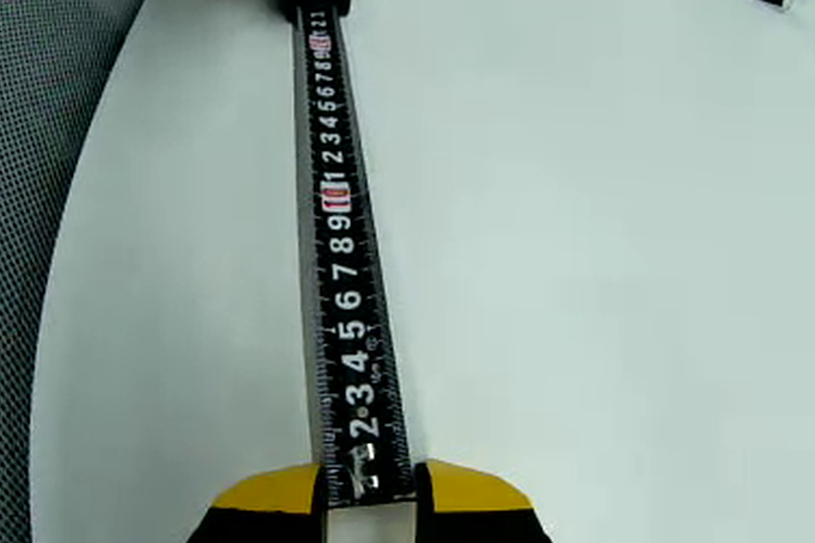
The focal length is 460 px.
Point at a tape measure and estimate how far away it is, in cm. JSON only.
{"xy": [364, 455], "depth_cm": 11.9}
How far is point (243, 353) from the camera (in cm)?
14.7
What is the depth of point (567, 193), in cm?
17.5
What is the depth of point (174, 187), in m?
0.182
